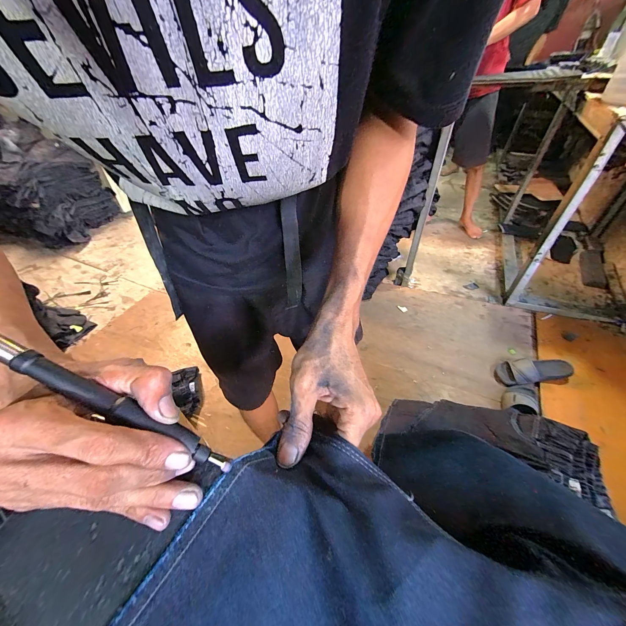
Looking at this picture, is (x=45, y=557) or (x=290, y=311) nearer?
(x=45, y=557)

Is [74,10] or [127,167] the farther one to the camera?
[127,167]

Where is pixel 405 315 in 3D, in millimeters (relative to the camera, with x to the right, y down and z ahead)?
(541, 14, 1577)

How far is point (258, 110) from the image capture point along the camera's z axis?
0.584ft

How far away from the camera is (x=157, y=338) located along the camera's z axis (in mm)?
1608

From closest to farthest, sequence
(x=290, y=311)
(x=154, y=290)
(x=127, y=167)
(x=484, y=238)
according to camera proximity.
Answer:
1. (x=127, y=167)
2. (x=290, y=311)
3. (x=154, y=290)
4. (x=484, y=238)

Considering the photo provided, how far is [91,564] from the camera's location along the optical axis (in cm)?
16.6

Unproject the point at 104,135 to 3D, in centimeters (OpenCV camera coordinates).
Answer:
(-13.6, -11.7, 17.7)

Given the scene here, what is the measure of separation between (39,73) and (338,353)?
251mm

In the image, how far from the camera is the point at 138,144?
7.37 inches

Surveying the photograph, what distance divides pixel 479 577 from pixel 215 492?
6.48 inches

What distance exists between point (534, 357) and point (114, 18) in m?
1.760

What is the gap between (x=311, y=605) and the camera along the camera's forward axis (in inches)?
5.77

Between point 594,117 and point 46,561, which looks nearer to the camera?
point 46,561

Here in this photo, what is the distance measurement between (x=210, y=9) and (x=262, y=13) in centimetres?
2.5

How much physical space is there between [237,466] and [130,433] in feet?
0.250

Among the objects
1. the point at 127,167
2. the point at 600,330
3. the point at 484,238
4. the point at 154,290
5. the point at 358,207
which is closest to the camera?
the point at 127,167

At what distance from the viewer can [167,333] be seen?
1618 millimetres

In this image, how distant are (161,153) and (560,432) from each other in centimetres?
86.3

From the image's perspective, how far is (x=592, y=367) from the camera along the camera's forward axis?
4.118ft

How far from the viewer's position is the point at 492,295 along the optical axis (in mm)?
1701

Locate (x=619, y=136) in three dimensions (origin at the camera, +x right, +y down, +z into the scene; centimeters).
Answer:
(109.9, -63.3, 97.2)

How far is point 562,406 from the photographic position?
44.70 inches
